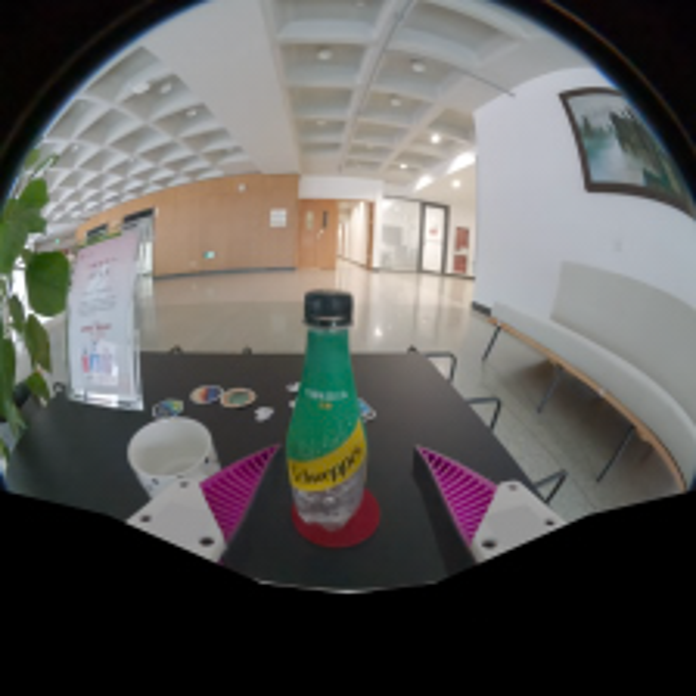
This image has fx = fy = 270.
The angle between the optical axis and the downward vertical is 70°.
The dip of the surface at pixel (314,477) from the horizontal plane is 89°.
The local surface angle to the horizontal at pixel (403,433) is 0°.
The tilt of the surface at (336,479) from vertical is 1°.
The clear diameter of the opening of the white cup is 3.2 in.
